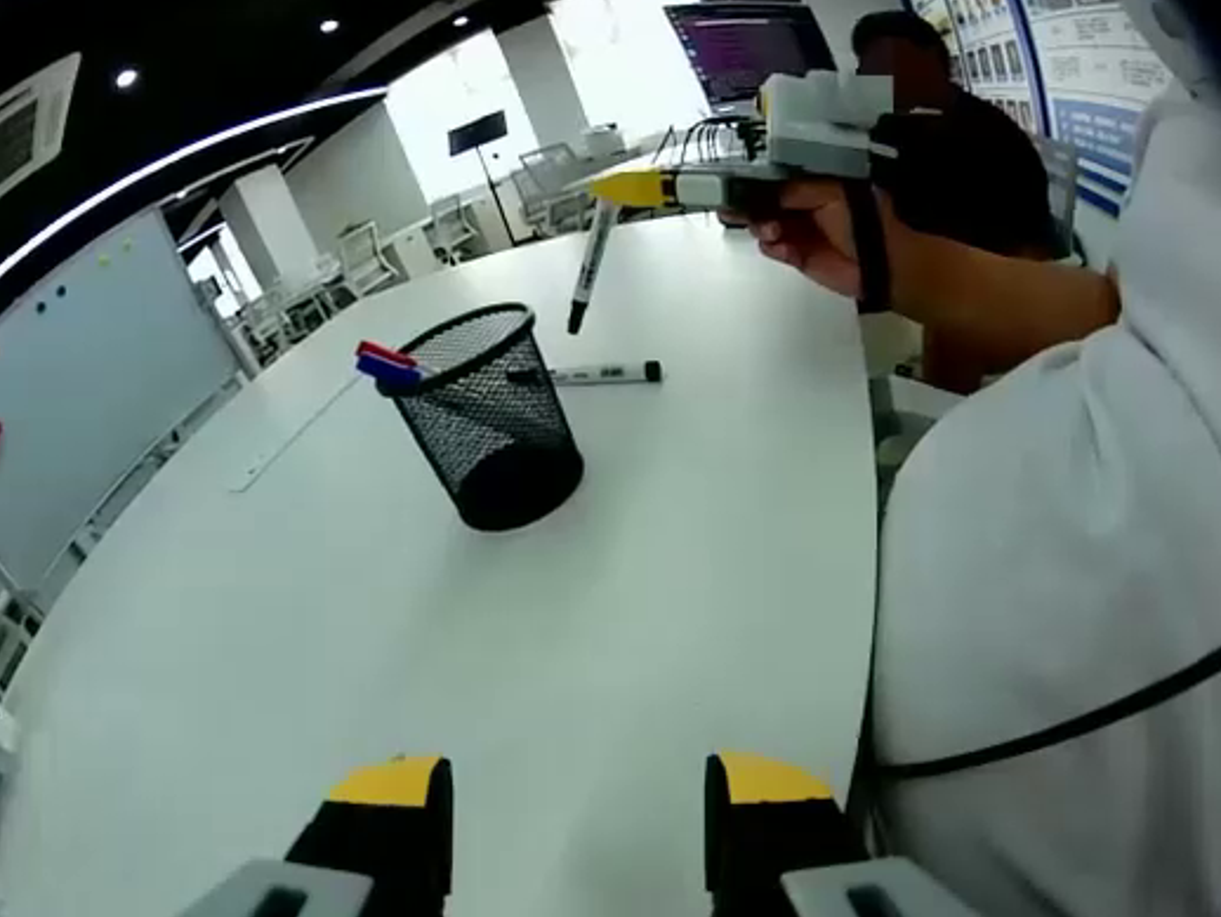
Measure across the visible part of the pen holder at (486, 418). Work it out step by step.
Real span ≈ 7.3 cm
Edge pixels: (421, 443), (558, 398)
Apparent span = sqrt((558 - 421)^2 + (443 - 398)^2) = 144 px
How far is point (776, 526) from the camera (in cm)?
21.6
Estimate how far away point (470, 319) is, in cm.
26.4
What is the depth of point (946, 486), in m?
0.161
